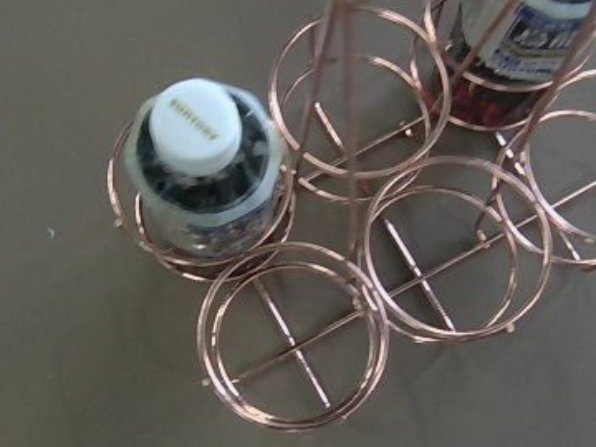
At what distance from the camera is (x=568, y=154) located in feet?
1.586

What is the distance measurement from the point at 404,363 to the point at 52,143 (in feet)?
0.845

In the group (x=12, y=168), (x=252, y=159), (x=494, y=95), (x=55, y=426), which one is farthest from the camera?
(x=12, y=168)

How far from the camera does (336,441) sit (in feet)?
1.466

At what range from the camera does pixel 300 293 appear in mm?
465

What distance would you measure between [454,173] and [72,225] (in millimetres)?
239

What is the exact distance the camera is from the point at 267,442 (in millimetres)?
447

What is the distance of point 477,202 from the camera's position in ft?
1.369

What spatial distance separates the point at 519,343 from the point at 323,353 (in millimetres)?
117

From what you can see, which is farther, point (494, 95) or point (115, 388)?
point (115, 388)

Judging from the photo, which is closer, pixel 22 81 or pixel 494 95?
pixel 494 95

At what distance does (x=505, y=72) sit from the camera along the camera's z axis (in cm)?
38.1

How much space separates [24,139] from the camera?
48.6cm

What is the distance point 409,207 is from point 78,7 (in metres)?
0.249

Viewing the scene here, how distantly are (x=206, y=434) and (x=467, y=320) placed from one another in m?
0.170

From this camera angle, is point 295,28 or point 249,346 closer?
point 249,346

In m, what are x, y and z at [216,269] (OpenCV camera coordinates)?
(-0.044, 0.025, 0.416)

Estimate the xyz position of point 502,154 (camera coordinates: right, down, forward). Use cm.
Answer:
(12.4, -4.1, 47.4)

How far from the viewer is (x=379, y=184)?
47.8 centimetres

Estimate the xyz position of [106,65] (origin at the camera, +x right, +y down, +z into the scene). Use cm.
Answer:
(-12.2, -10.0, 49.6)

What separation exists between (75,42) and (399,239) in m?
0.242

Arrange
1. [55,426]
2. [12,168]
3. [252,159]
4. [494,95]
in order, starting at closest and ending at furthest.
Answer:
[252,159]
[494,95]
[55,426]
[12,168]

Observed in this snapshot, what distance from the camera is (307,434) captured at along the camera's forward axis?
447 mm
